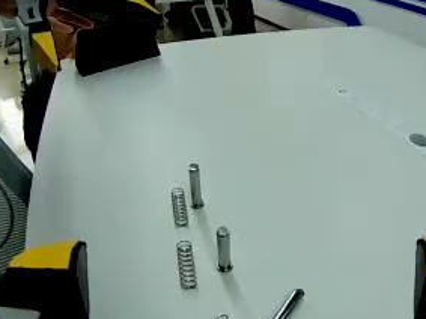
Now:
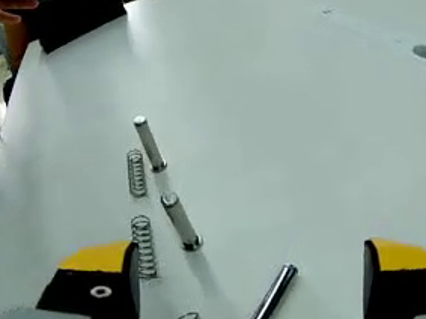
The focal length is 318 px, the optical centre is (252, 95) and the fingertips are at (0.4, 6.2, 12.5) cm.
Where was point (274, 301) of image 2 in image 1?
[286, 313]
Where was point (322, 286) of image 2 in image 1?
[321, 306]
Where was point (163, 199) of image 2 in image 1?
[219, 231]
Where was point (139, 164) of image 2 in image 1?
[181, 200]
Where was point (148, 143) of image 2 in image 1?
[195, 185]
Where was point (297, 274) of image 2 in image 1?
[303, 295]
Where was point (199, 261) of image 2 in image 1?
[229, 279]
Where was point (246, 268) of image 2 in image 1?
[264, 288]
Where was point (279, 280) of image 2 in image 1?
[289, 298]
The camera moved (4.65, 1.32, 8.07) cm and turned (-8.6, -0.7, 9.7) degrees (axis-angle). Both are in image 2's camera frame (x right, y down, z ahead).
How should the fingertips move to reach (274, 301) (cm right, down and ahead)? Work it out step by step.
In image 1: (286, 313)
Lens distortion: too large to triangulate
Depth by eye ≈ 16.7 cm
Right of the camera ≈ 1.4 cm
Down from the camera ≈ 12.8 cm
Offset = (right, down, depth) - fingertips = (1.4, 12.8, 16.7) - (0.4, 6.2, 12.5) = (1.0, 6.6, 4.2) cm
If I closed now, would that point be between the fingertips? no
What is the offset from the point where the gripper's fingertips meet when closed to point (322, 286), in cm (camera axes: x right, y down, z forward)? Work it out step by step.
In image 1: (321, 306)
Lens distortion: too large to triangulate
Depth by eye ≈ 17.8 cm
Right of the camera ≈ 4.6 cm
Down from the camera ≈ 12.6 cm
Offset = (right, down, depth) - fingertips = (4.6, 12.6, 17.8) - (0.4, 6.2, 12.5) = (4.2, 6.4, 5.3) cm
If I closed now, would that point be between the fingertips? no
